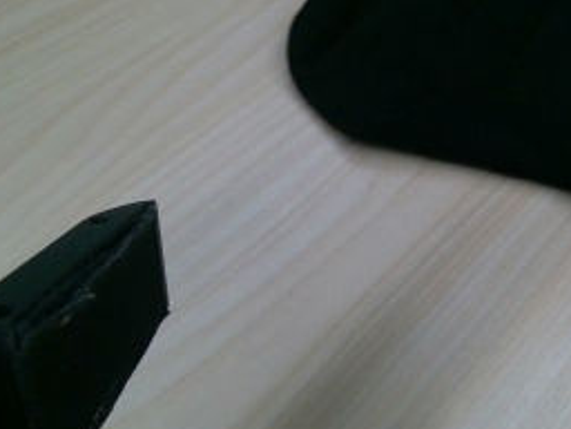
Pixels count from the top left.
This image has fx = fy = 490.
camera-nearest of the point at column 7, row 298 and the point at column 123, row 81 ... The point at column 7, row 298
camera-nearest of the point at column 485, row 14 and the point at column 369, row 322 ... The point at column 369, row 322
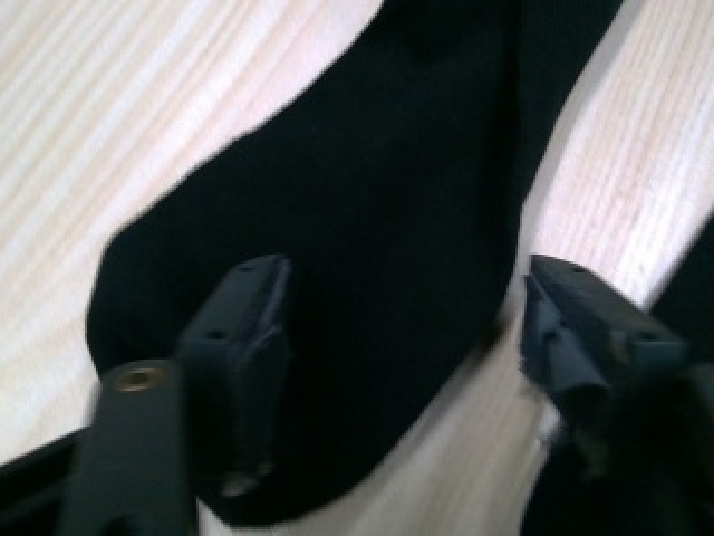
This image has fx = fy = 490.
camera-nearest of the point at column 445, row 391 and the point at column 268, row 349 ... The point at column 268, row 349
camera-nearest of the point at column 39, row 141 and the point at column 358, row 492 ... The point at column 358, row 492
